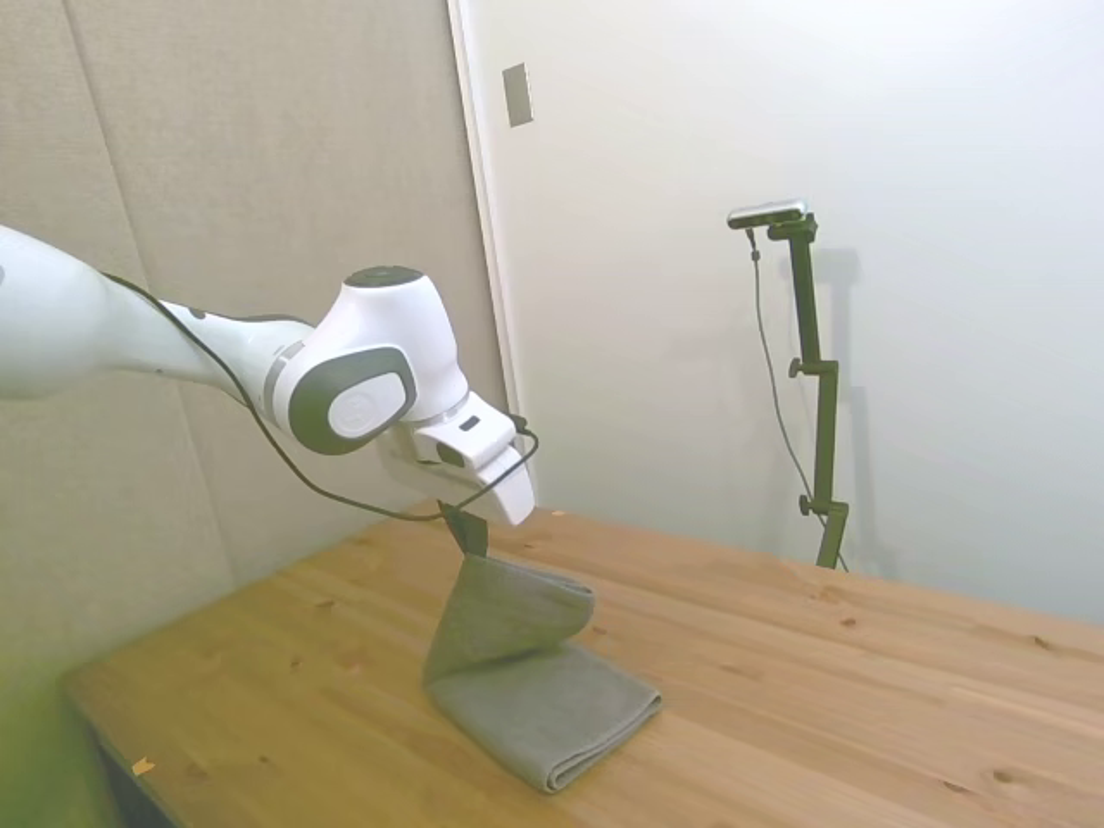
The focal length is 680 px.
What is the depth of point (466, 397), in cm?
64.9
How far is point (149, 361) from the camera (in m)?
0.543
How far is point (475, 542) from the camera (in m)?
0.748
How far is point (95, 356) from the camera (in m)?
0.443
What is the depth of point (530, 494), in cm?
66.2
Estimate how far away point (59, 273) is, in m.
0.405
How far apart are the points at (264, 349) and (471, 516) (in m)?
0.270
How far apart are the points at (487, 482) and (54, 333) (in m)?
0.344
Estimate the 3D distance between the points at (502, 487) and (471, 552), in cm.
16.2
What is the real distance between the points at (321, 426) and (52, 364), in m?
0.181
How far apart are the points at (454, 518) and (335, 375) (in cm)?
25.9
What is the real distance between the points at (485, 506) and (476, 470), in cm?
5.7
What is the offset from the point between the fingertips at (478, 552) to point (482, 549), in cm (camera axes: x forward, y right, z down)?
-1.1, 0.5, -0.6
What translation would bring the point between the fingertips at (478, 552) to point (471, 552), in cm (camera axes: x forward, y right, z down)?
-1.5, -0.6, -0.3
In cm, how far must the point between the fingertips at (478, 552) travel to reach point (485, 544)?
1.7
